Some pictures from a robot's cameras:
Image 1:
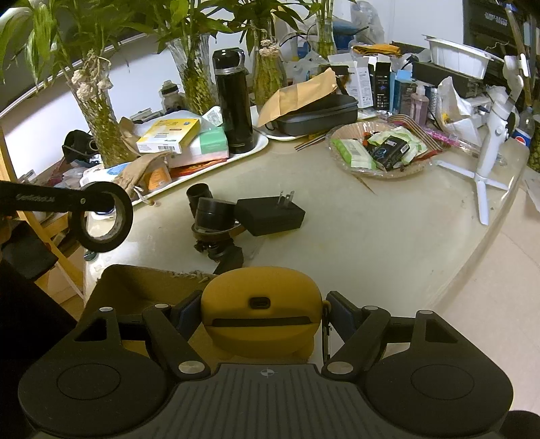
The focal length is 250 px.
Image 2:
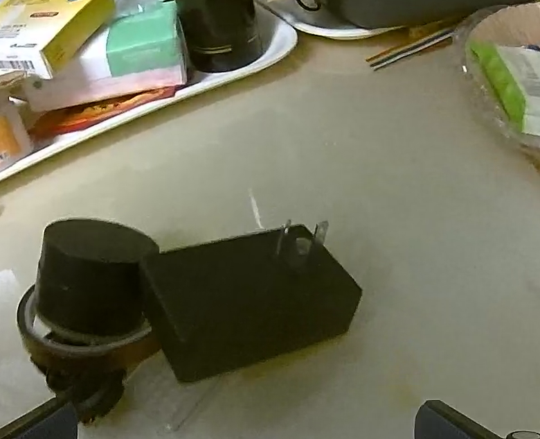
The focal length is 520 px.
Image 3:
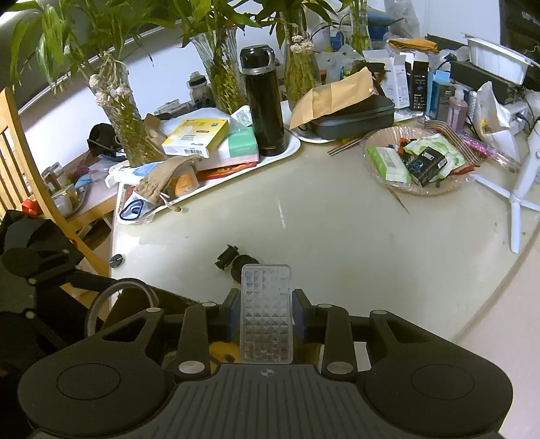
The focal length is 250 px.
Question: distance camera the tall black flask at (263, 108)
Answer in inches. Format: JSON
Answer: {"answer_in": 18.1}

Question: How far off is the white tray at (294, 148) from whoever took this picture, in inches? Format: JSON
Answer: {"answer_in": 20.5}

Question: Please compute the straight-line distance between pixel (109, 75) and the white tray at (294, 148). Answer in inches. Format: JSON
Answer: {"answer_in": 15.5}

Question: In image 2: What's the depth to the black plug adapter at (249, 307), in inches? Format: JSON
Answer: {"answer_in": 8.1}

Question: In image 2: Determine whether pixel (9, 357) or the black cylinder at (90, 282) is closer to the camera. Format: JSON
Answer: {"answer": "black cylinder at (90, 282)"}

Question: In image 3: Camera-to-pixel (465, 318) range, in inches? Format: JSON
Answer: {"answer_in": 9.6}

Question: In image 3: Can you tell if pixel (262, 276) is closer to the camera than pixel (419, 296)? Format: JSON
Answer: {"answer": true}

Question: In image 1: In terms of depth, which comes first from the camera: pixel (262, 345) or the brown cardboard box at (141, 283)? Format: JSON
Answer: {"answer": "pixel (262, 345)"}

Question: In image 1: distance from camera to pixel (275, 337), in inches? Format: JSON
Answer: {"answer_in": 4.4}

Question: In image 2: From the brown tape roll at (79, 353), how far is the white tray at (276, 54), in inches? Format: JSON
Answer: {"answer_in": 11.6}

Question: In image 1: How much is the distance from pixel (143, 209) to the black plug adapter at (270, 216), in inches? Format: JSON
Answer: {"answer_in": 11.1}

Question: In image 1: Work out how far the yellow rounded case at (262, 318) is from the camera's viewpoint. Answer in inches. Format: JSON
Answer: {"answer_in": 4.5}

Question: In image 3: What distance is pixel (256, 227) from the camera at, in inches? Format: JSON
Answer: {"answer_in": 16.2}

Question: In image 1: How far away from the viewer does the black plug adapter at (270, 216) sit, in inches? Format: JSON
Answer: {"answer_in": 12.9}

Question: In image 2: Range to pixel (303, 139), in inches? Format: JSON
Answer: {"answer_in": 13.9}

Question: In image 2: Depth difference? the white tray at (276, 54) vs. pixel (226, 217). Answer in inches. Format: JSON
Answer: {"answer_in": 4.0}

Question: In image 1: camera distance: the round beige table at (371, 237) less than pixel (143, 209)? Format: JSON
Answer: {"answer": true}

